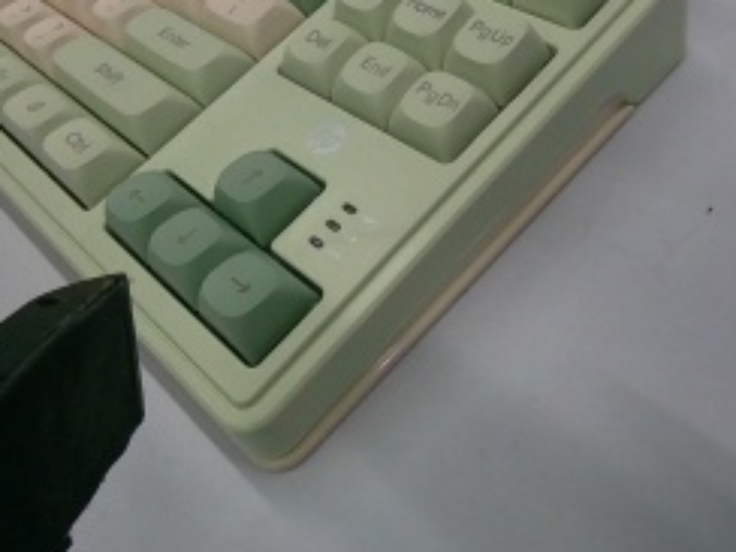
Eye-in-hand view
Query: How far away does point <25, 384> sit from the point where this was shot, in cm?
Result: 7 cm
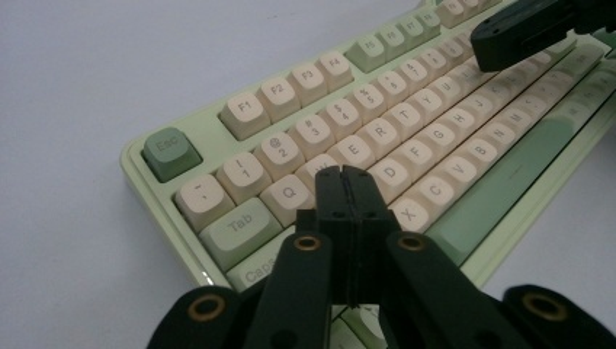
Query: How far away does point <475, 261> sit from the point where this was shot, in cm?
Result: 13 cm
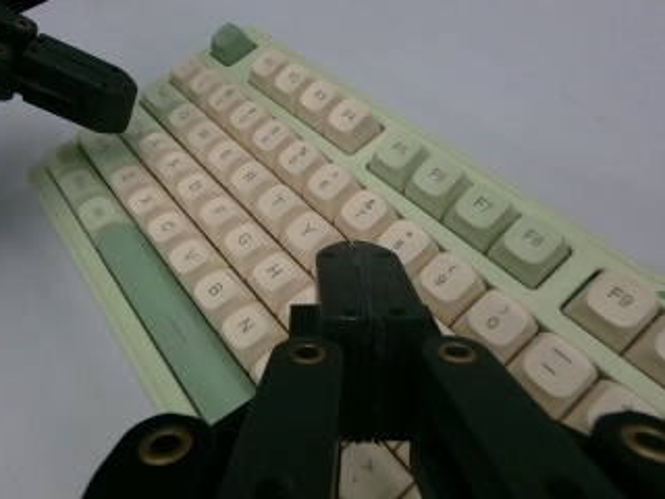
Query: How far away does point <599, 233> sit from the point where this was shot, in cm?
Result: 18 cm
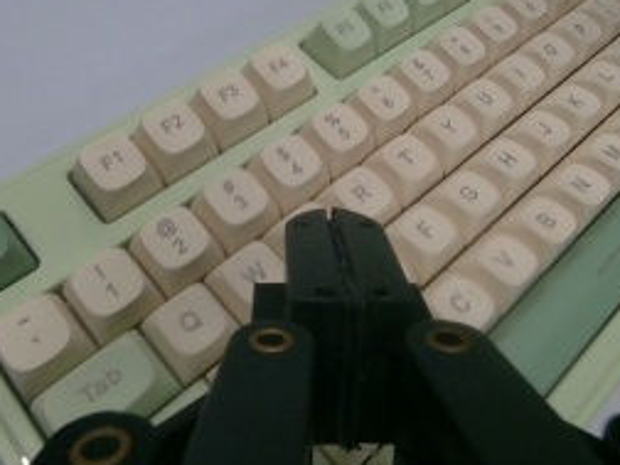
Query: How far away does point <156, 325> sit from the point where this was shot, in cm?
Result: 12 cm
